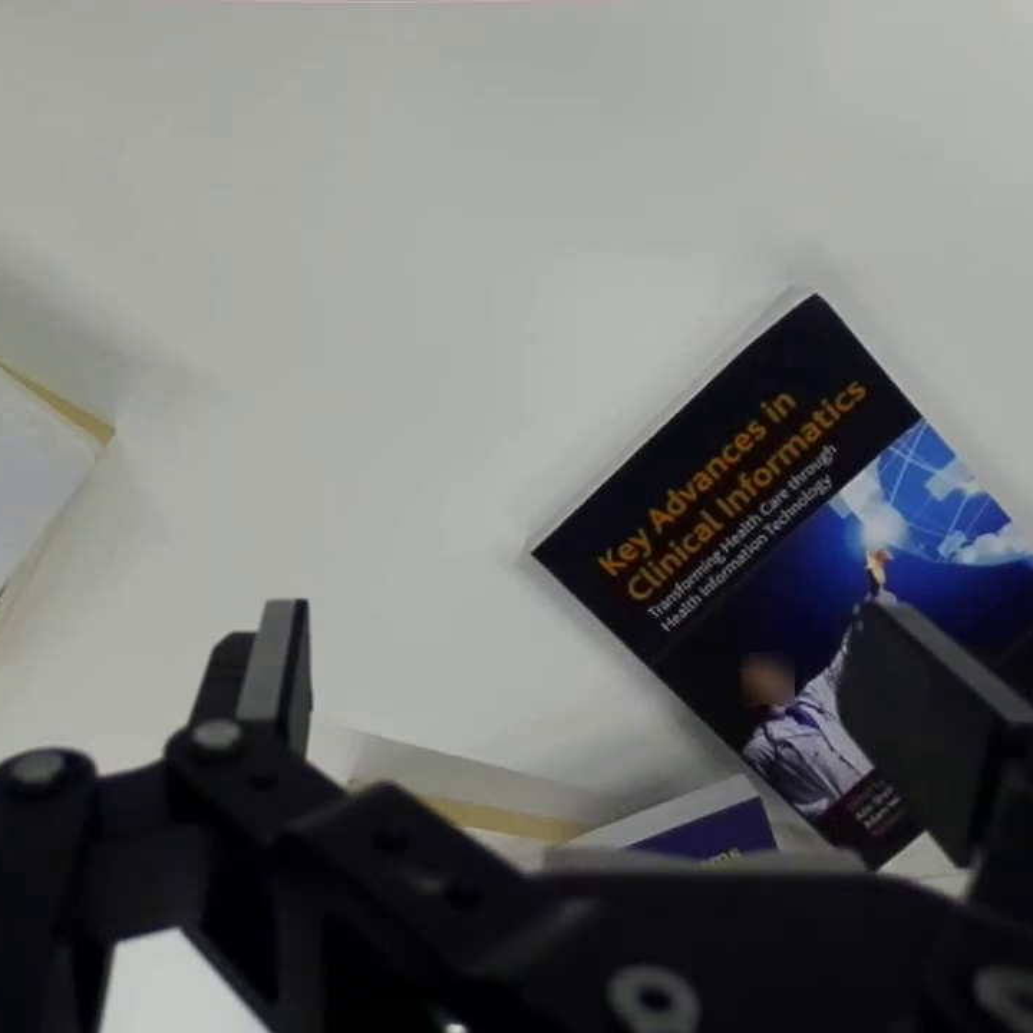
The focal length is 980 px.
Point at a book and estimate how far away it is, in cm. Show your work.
Pixel: (791, 504)
Opposite edges: (693, 709), (969, 471)
Apparent size = √((969 − 693)² + (709 − 471)²) = 364 px
Actual size ≈ 15.1 cm
Depth = focal length × actual size ÷ apparent size = 980 × 15.1 ÷ 364 = 40.7 cm
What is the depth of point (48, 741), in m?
0.428
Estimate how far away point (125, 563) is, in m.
0.413
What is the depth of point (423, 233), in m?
0.389
